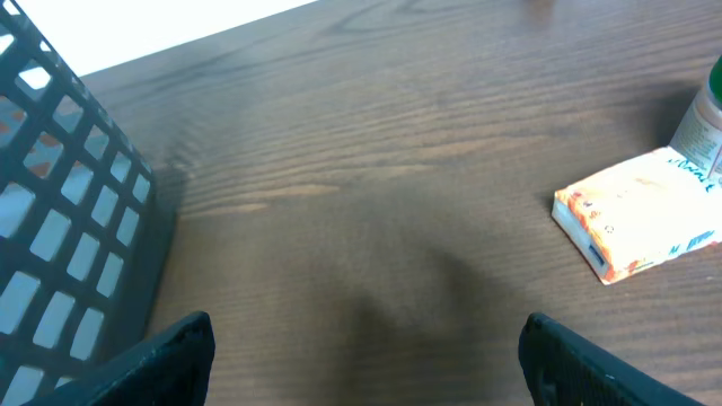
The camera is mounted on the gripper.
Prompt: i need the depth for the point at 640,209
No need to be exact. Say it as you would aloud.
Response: Nineteen centimetres.

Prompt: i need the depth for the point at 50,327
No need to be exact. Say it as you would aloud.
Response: Eighteen centimetres.

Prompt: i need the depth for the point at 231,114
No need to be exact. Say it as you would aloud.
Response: Thirty-nine centimetres.

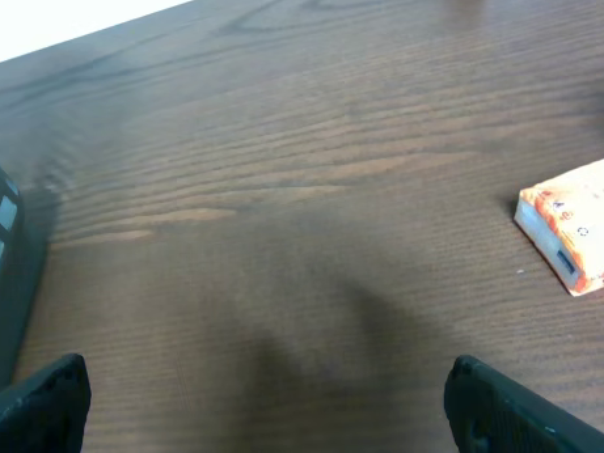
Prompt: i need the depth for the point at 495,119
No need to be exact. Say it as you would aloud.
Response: Twenty-nine centimetres.

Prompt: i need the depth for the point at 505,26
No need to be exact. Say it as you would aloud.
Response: Thirty-five centimetres.

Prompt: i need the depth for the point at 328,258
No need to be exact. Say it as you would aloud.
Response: Twenty-five centimetres.

